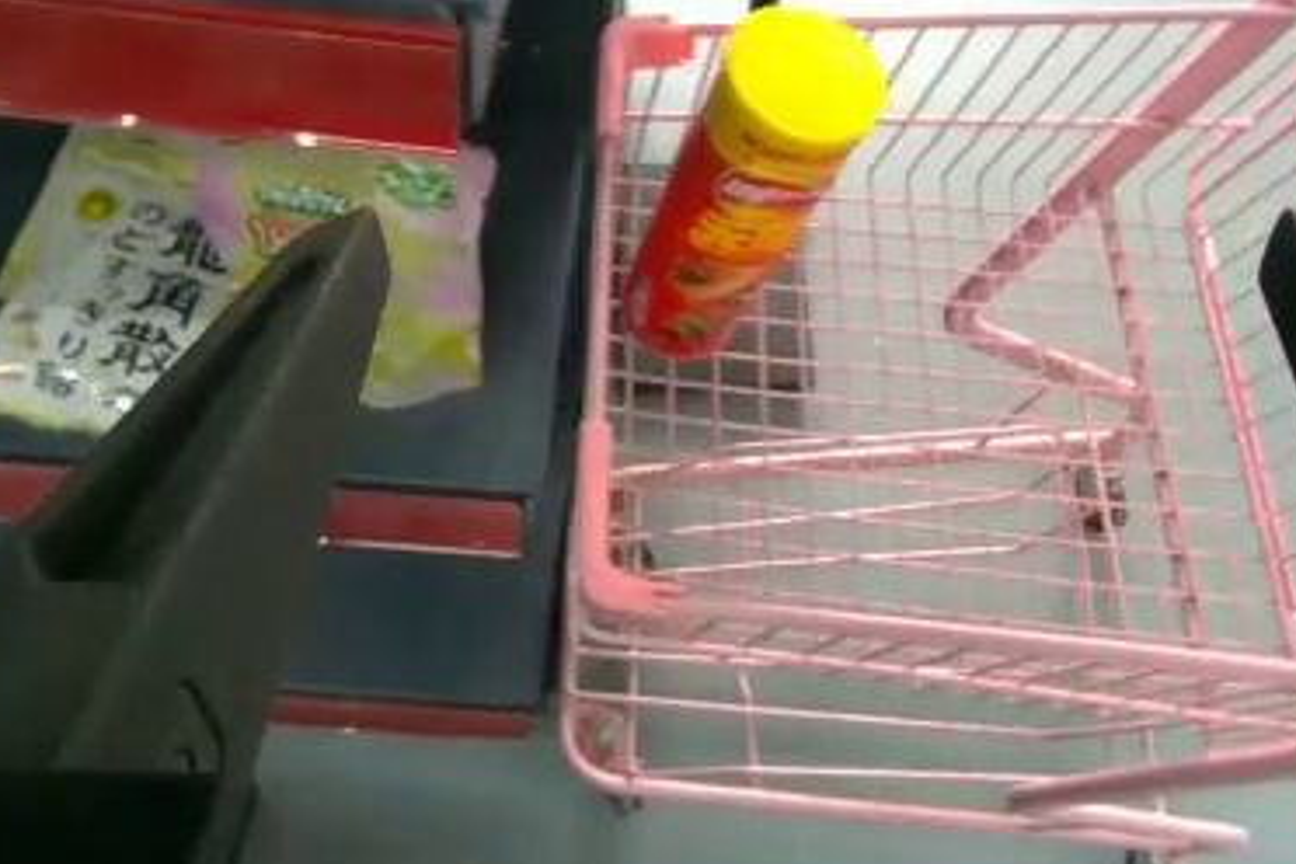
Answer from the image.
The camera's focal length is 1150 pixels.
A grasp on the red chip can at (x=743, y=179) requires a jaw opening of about 6.3 cm.
